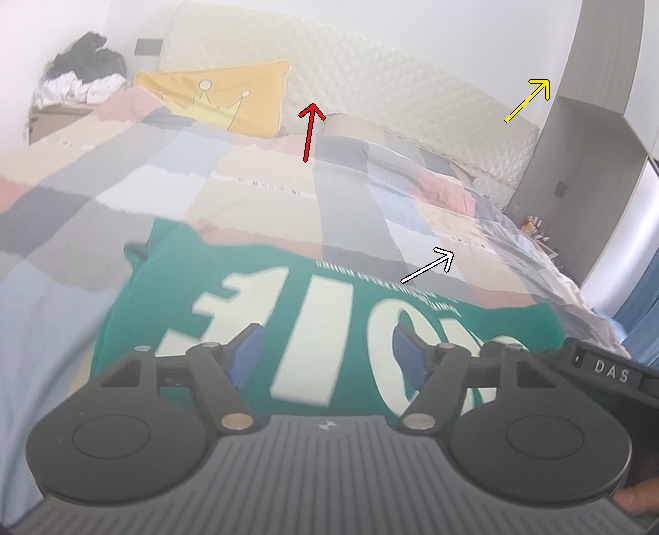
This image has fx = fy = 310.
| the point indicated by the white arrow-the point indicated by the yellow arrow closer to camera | the point indicated by the white arrow |
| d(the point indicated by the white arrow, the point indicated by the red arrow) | 819 mm |
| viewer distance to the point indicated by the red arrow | 1129 mm |
